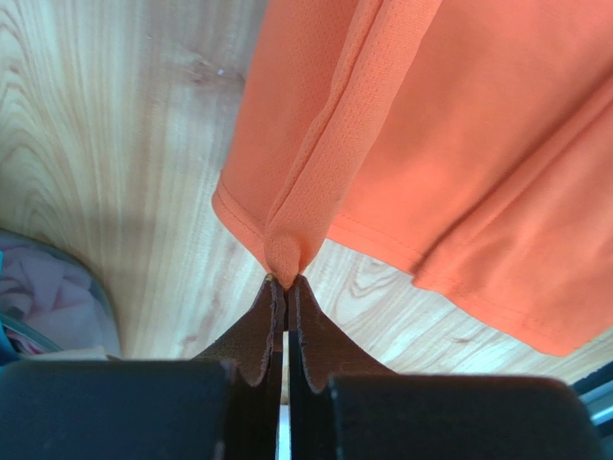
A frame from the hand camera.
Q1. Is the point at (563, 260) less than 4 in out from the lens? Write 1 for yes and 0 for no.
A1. 0

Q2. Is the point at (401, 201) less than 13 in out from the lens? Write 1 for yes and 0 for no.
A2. 1

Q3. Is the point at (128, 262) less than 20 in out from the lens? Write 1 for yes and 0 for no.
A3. 1

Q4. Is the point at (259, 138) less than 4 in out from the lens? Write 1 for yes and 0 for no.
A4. 0

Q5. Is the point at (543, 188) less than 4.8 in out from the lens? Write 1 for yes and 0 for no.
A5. 0

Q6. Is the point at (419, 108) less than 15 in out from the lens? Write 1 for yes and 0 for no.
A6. 1

